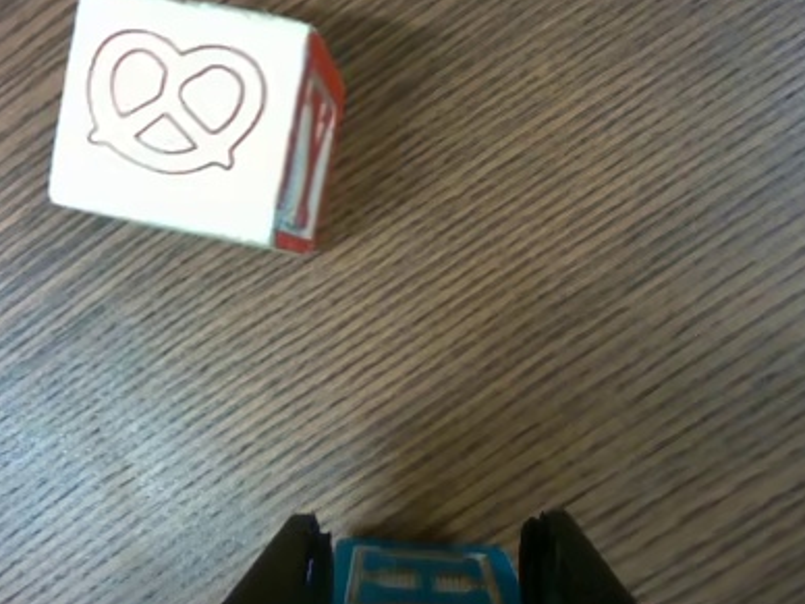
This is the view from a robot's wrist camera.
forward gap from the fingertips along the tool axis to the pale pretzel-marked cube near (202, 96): 19 mm
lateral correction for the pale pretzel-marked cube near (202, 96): Left
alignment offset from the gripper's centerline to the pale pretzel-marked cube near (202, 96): 29 mm to the left, 59 mm up
